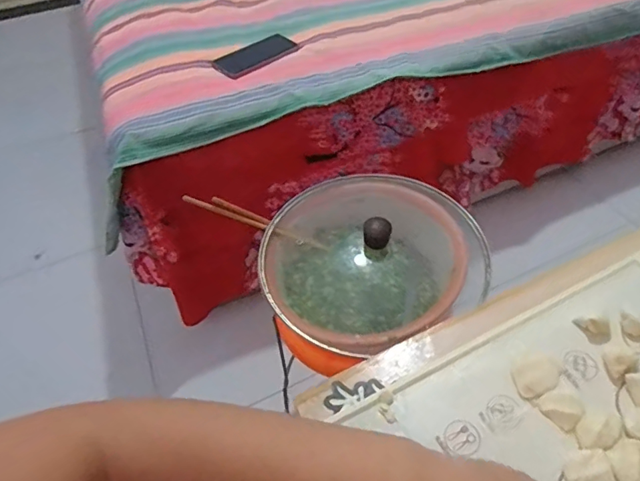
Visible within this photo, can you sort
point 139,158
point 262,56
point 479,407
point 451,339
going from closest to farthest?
point 479,407
point 451,339
point 139,158
point 262,56

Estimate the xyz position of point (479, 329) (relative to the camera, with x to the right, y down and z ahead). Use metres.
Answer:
(0.158, 0.086, 0.482)

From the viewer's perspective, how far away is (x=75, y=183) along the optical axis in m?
1.774

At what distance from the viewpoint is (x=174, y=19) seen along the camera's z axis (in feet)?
3.604

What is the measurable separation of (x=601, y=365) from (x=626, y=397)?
0.033 meters

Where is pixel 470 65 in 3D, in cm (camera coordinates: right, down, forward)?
(31.5, -36.3, 98.8)

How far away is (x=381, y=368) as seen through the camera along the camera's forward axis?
0.472 metres

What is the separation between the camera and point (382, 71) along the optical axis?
3.074ft

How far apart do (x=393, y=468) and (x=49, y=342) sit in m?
1.306

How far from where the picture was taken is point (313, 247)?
79.2cm

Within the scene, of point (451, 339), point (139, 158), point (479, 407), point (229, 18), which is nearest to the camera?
point (479, 407)

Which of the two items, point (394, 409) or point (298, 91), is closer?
point (394, 409)

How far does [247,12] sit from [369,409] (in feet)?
3.112

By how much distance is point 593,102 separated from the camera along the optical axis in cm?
119.5

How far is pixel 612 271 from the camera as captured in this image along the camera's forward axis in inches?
20.04

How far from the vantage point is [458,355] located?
468mm

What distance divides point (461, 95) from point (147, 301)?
2.612ft

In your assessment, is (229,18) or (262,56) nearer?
(262,56)

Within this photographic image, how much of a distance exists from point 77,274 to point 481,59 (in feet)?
3.669

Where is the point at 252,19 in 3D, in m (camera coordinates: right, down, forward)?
(-0.141, -0.479, 1.068)

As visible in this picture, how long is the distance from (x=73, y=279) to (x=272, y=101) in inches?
31.23

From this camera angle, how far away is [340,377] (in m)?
0.477
